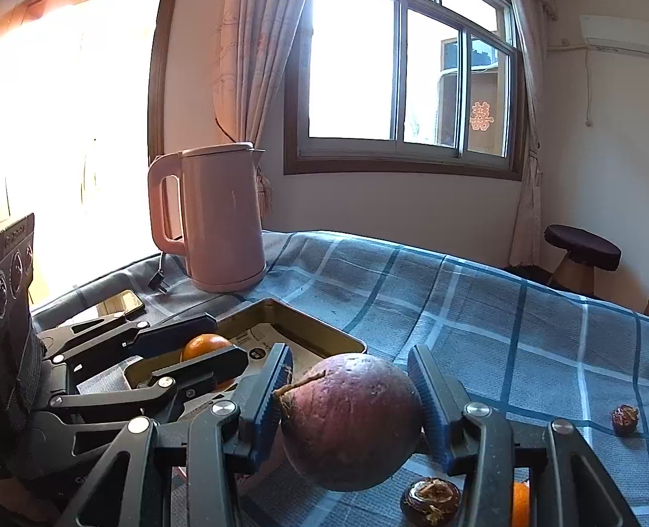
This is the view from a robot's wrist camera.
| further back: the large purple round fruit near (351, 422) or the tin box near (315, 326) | The tin box. |
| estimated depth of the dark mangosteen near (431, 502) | 14 cm. |
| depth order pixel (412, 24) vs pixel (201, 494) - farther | Pixel (412, 24). |
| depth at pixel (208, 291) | 46 cm. |
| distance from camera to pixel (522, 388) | 25 cm. |
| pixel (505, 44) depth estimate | 143 cm. |
